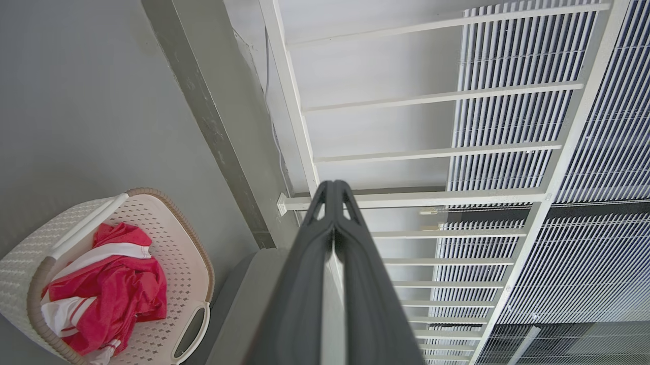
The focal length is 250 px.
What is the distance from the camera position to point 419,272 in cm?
125.5

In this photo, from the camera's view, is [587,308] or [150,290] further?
[587,308]

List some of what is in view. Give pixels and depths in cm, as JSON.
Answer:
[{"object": "basket", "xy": [185, 243], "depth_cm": 46.6}]

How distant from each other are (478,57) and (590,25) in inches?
10.76

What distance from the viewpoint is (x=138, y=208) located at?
41.3 cm

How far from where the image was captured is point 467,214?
1.007 meters

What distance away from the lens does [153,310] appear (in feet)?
1.455

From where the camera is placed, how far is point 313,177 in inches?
35.52

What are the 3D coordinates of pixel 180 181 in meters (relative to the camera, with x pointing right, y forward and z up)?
(-0.356, 0.609, -0.018)

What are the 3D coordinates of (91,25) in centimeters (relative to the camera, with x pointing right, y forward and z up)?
(-41.7, 41.7, 26.9)

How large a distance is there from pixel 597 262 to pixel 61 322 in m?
1.782

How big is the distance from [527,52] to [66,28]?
997mm

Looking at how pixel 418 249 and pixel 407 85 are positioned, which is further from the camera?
pixel 418 249

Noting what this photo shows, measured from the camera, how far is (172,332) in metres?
0.433

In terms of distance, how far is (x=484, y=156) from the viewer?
0.828 metres

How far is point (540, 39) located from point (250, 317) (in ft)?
3.283

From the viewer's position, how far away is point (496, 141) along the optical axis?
0.766m
